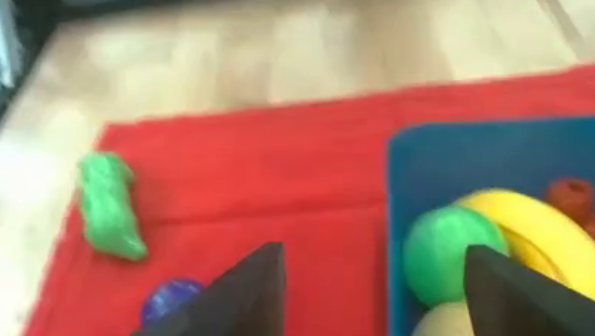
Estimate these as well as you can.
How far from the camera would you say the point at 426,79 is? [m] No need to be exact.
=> Approx. 0.36 m.
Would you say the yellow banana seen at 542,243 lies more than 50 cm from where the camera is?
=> Nope.
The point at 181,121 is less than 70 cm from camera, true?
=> Yep.
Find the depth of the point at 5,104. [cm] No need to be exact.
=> Approx. 44 cm.
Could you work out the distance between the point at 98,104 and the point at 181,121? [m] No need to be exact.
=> Approx. 0.09 m.
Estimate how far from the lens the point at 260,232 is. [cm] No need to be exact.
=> Approx. 29 cm.
